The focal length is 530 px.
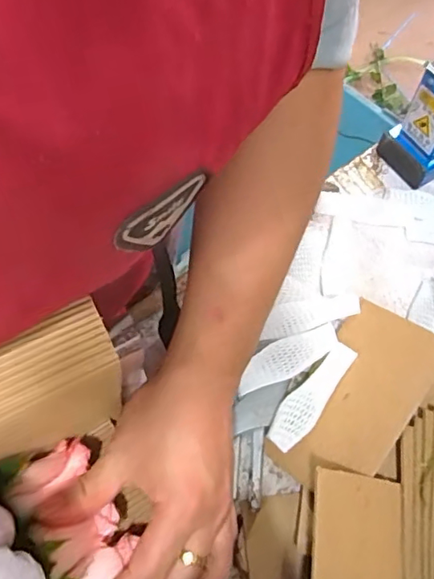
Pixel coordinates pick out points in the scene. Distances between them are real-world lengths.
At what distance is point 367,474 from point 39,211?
0.29 m

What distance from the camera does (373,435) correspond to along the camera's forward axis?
0.36m

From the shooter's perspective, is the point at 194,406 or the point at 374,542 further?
the point at 374,542

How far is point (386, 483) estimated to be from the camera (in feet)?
1.15

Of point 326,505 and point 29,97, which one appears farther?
point 326,505

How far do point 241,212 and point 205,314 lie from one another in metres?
0.06

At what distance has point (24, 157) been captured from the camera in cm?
12.9

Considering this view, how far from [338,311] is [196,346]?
0.499ft

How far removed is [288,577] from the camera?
1.183 feet

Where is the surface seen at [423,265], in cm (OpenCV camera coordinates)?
(18.7, -2.3, 47.0)

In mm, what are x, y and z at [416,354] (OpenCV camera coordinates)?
(141, 45, 374)

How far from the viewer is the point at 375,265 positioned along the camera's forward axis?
0.47 meters

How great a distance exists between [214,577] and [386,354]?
0.605ft

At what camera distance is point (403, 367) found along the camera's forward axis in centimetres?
37.5

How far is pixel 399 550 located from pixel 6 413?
0.26 metres

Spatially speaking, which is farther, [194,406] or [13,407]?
[194,406]

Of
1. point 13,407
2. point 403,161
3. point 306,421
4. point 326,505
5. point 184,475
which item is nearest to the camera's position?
point 13,407

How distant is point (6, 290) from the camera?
0.17 meters

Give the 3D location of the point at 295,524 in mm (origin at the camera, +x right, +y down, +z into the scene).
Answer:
(54, 156, 375)

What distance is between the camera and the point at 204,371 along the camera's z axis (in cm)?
29.9

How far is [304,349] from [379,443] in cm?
7.9

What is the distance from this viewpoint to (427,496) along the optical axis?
349 mm

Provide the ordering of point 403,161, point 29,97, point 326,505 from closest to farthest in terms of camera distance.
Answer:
point 29,97
point 326,505
point 403,161
